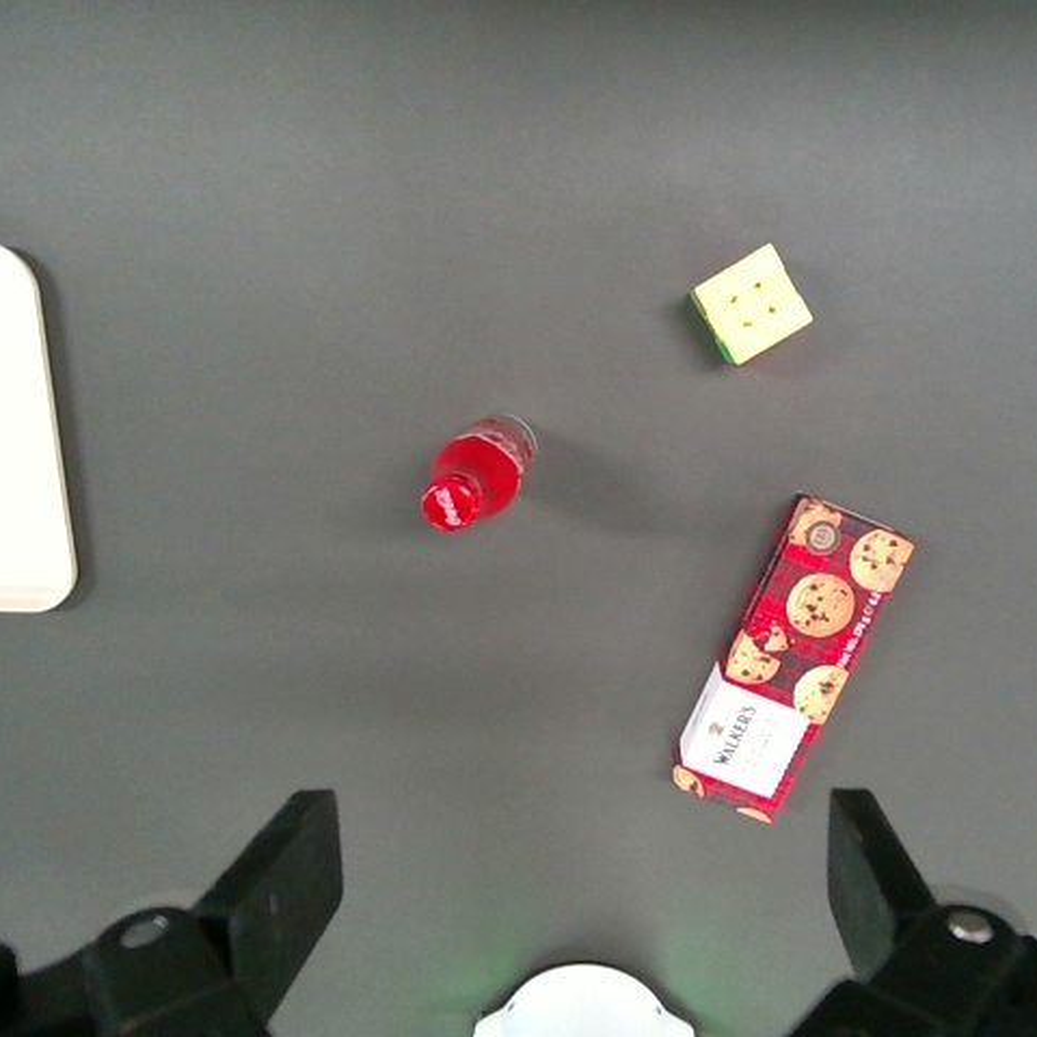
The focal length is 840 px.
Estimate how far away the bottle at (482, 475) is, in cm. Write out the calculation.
Actual size ≈ 5.0 cm
Edge pixels: (438, 454), (516, 492)
Size in the image = √((516 - 438)² + (492 - 454)²) = 87 px
Distance from the camera = focal length × actual size / size in the image = 840 × 5.0 / 87 = 48.3 cm
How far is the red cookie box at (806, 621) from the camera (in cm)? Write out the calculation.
Actual size ≈ 23.8 cm
Edge pixels: (720, 800), (859, 514)
Size in the image = √((859 - 720)² + (800 - 514)²) = 318 px
Distance from the camera = focal length × actual size / size in the image = 840 × 23.8 / 318 = 62.9 cm
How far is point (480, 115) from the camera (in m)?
0.55
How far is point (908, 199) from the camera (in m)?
0.57
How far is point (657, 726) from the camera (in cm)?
65.6
